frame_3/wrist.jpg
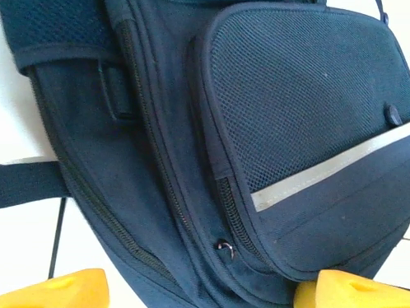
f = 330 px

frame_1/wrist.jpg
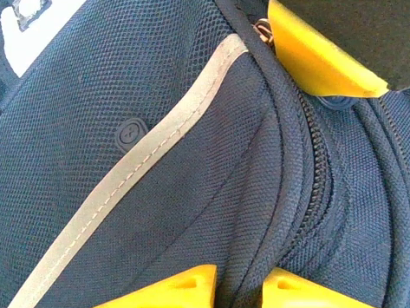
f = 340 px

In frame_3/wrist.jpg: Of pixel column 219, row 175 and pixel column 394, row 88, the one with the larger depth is pixel column 394, row 88.
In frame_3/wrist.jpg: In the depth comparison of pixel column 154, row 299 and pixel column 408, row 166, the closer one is pixel column 154, row 299.
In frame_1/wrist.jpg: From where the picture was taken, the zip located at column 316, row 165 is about 9 cm away.
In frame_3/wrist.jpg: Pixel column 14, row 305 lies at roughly 7 cm from the camera.
